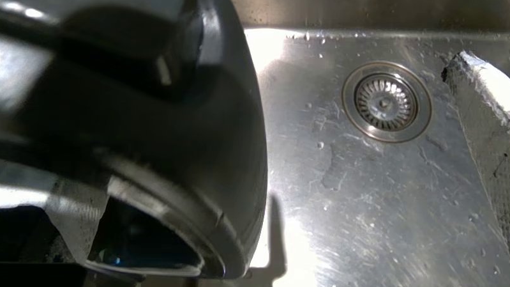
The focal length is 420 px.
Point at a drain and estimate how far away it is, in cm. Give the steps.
Location: (385, 96)
Edge pixels: (343, 101), (429, 101)
Size in pixels = 429 - 343 = 86 px
Physical size ≈ 11.3 cm
Distance from the camera = focal length × physical size / size in pixels = 420 × 11.3 / 86 = 55.2 cm
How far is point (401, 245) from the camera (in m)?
0.457
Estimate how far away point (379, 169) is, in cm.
49.6
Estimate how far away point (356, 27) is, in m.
0.566
